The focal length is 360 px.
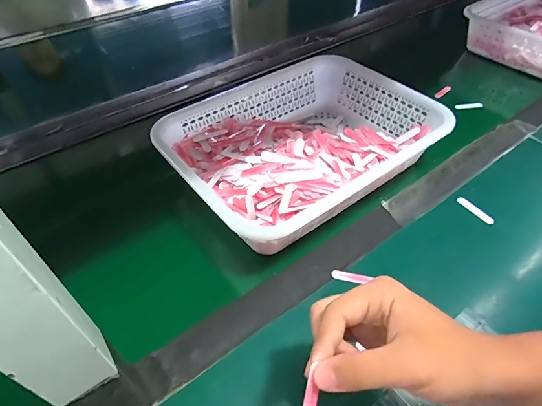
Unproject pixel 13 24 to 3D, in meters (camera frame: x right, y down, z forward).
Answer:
(-1.274, -0.884, 1.782)

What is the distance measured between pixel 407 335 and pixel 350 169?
0.912 feet

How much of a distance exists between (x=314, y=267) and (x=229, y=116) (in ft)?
0.889

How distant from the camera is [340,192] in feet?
1.455

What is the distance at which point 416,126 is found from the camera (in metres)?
0.545

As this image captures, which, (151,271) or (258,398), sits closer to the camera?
(258,398)

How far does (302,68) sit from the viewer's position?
0.600m

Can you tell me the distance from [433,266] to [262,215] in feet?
0.688

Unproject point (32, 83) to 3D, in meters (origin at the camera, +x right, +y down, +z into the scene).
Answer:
(-0.775, -0.389, 1.168)

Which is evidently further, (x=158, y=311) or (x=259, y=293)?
(x=158, y=311)

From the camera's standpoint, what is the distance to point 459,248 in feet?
1.446

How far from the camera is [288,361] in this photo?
34.4cm

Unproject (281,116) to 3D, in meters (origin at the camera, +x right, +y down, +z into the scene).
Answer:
(0.017, -0.147, 0.615)

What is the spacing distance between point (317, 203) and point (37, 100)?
3.777 feet

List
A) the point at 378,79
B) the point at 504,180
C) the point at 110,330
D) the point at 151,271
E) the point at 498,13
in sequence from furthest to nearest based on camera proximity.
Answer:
the point at 498,13, the point at 378,79, the point at 504,180, the point at 151,271, the point at 110,330

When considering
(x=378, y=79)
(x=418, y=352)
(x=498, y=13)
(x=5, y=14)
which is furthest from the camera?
(x=5, y=14)

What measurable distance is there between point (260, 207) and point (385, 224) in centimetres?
16.5

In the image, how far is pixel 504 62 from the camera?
765 mm

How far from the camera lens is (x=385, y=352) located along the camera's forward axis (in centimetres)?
22.5

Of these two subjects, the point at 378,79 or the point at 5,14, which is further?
the point at 5,14

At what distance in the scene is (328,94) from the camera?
25.32 inches

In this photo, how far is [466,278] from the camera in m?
0.418

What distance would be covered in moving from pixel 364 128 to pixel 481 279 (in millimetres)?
295
